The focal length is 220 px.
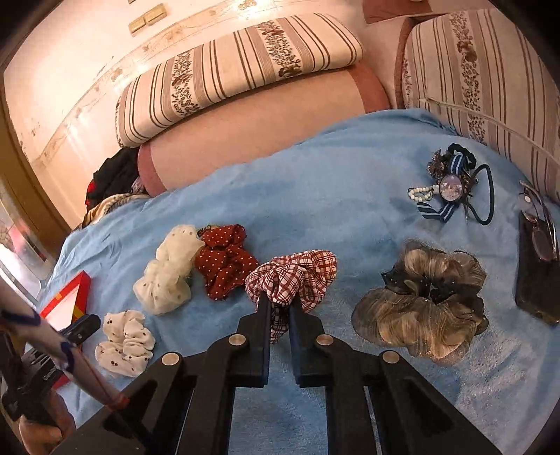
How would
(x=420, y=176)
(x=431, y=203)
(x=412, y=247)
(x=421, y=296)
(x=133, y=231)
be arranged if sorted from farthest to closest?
(x=133, y=231), (x=420, y=176), (x=431, y=203), (x=412, y=247), (x=421, y=296)

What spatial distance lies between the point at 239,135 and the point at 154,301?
1.494 ft

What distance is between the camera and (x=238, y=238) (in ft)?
0.84

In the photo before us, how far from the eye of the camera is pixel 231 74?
1.299ft

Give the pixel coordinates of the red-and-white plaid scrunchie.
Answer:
(297, 277)

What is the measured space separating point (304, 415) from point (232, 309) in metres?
0.13

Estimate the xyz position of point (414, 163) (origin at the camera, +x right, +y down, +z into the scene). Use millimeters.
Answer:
(226, -128, 282)

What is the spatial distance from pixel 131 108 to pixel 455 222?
785mm

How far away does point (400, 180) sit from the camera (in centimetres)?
26.8

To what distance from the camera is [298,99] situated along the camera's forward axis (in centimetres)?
46.4

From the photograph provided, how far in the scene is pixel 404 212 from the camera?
224mm

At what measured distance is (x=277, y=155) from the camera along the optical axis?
46.8 cm

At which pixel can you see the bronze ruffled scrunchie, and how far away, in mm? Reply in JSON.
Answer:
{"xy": [423, 308], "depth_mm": 93}

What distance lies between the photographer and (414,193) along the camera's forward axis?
0.24 meters

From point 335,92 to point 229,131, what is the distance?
0.30m

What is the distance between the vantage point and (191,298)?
0.783 ft

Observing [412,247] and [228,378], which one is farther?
[412,247]

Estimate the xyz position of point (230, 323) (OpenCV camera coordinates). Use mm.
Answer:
(-47, 81, 202)

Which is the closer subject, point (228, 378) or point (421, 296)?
point (228, 378)
